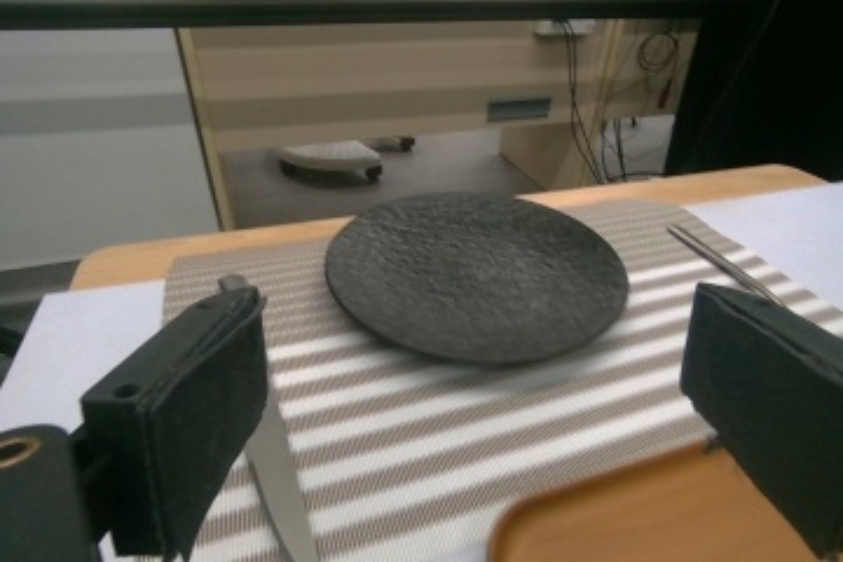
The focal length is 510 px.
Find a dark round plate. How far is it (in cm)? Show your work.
Pixel: (476, 275)
Edge pixels: (324, 265), (627, 290)
Size in pixels = √((627 - 324)² + (290 - 265)²) = 304 px
Physical size ≈ 20.0 cm
Depth = focal length · physical size / size in pixels = 510 · 20.0 / 304 = 33.6 cm
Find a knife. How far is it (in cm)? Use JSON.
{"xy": [279, 469], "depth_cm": 23.9}
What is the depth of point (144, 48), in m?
1.110
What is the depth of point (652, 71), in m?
1.605
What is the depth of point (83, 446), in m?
0.063
